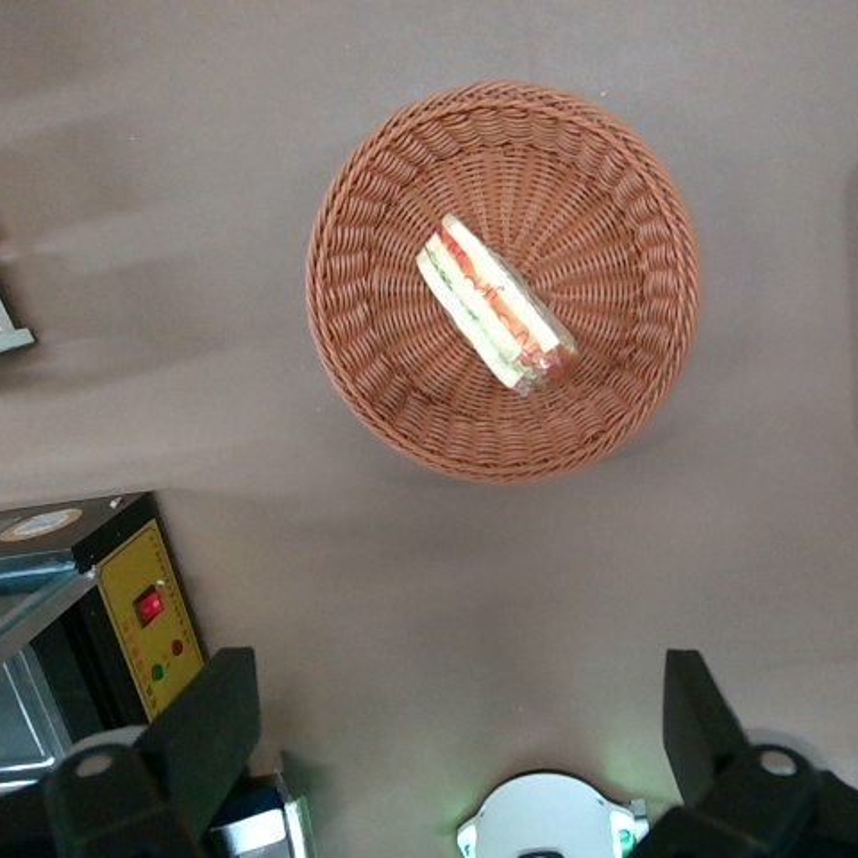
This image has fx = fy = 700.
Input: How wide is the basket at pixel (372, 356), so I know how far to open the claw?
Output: 29.0 cm.
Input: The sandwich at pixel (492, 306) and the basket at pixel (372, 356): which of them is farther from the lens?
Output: The basket.
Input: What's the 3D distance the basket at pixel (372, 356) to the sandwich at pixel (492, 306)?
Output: 13.6 cm.
